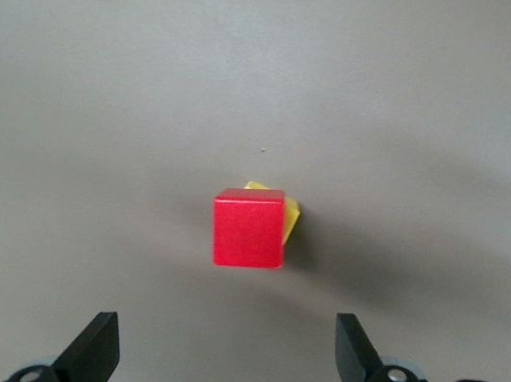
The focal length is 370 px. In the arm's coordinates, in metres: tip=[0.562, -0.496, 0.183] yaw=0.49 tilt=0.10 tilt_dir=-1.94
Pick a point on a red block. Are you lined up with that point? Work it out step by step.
Red block: pixel (248, 227)
Going straight down, the gripper lands at: (246, 252)
Error right in the image ~ 0.002 m
Error up in the image ~ 0.018 m
Image right, in the arm's axes = (cos(yaw), sin(yaw)) = (cos(0.49), sin(0.49)) = (0.882, 0.471)
Image up, in the arm's axes = (-sin(yaw), cos(yaw)) = (-0.471, 0.882)
Move = error right * image right + error up * image up = 0.002 * (0.882, 0.471) + 0.018 * (-0.471, 0.882) = (-0.007, 0.017) m
Goal = tip + move = (0.562, -0.496) + (-0.007, 0.017) = (0.555, -0.479) m
Distance to move = sqrt((-0.007)**2 + 0.017**2) = 0.018 m
Lined up (within 0.02 m)? 0.018 < 0.02, so yes
